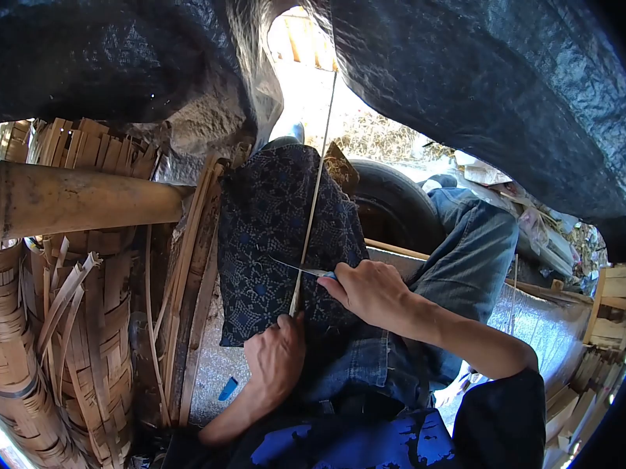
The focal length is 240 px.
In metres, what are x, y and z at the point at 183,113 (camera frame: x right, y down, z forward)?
(-0.348, -0.332, 0.526)

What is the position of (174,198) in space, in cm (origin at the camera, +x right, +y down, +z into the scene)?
(-25.4, -6.6, 38.6)

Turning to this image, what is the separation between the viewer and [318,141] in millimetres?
934

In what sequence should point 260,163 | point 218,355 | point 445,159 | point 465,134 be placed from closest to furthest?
point 260,163, point 465,134, point 218,355, point 445,159

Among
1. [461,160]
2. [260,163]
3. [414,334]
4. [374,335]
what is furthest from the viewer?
[461,160]

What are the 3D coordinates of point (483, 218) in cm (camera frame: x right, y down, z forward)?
(39.1, -3.0, 44.7)

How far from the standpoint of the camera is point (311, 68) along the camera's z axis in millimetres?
1033

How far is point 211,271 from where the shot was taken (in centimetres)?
47.8

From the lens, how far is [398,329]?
267mm

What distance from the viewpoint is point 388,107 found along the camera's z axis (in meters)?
0.49

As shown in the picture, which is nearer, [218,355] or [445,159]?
[218,355]

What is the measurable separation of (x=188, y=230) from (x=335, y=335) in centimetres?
35.7

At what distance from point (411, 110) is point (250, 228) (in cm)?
43.7

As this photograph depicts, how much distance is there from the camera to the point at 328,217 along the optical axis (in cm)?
38.5

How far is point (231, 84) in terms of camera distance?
1.239ft

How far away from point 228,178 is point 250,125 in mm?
186

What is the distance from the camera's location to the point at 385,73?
0.38 meters

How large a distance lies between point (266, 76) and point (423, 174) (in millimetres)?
770

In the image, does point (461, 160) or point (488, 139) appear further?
point (461, 160)

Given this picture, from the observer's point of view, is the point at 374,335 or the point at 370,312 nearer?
the point at 370,312

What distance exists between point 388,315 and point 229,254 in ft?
0.83

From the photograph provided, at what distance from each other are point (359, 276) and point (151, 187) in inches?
13.78

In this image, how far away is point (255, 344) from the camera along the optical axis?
28.2 cm
